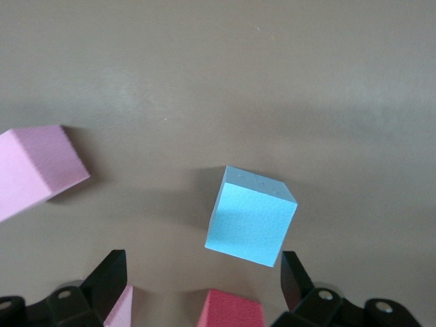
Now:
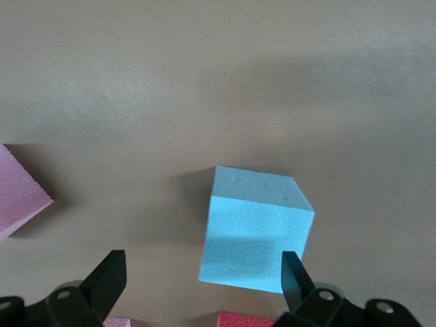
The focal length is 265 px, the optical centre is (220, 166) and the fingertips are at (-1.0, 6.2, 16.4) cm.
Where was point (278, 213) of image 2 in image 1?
[271, 202]
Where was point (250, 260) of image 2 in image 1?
[246, 235]
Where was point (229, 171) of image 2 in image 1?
[236, 170]
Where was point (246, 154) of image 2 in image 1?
[251, 160]
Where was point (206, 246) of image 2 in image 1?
[215, 220]
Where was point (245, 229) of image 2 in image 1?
[245, 211]
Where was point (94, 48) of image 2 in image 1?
[147, 63]
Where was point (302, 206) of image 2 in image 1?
[289, 199]
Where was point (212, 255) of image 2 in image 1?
[218, 228]
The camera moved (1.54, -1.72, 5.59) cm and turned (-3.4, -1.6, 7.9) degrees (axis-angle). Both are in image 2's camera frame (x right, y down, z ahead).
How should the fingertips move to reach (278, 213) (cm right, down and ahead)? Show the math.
In image 1: (271, 202)
Lens distortion: small
Corrected for the turn = (271, 202) rotated by (3.4, 1.6, -7.9) degrees = (282, 178)
Parallax in y = 178 - 213 = -35 px
Pixels from centre = 178 - 166 = 12 px
Depth = (focal length * move down - pixels from centre * move ahead) / parallax = (265 * (-1.72) - 12 * 5.59) / (-35) = (-455.8 - 67.08) / (-35) = -522.88 / (-35) = 14.9 cm
Right of the camera = (x - centre x) * depth / focal length = (278 - 220) * 14.9 / 265 = 3.3 cm
Down from the camera = (y - centre y) * depth / focal length = (213 - 166) * 14.9 / 265 = 2.6 cm
From the fingertips = (right, down, depth) - fingertips = (3.3, 2.6, 14.9) - (-1.0, 6.2, 16.4) = (4.3, -3.6, -1.5) cm
Would the fingertips close on that exact spot? no
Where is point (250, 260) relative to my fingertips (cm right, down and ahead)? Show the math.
In image 1: (246, 235)
Lens distortion: small
Corrected for the turn = (246, 235) rotated by (3.4, 1.6, -7.9) degrees = (261, 214)
Parallax in y = 214 - 260 = -46 px
Pixels from centre = 214 - 166 = 48 px
Depth = (focal length * move down - pixels from centre * move ahead) / parallax = (265 * (-1.72) - 48 * 5.59) / (-46) = (-455.8 - 268.32) / (-46) = -724.12 / (-46) = 15.7 cm
Right of the camera = (x - centre x) * depth / focal length = (250 - 220) * 15.7 / 265 = 1.8 cm
Down from the camera = (y - centre y) * depth / focal length = (260 - 166) * 15.7 / 265 = 5.6 cm
From the fingertips = (right, down, depth) - fingertips = (1.8, 5.6, 15.7) - (-1.0, 6.2, 16.4) = (2.8, -0.6, -0.7) cm
Would the fingertips close on that exact spot? maybe
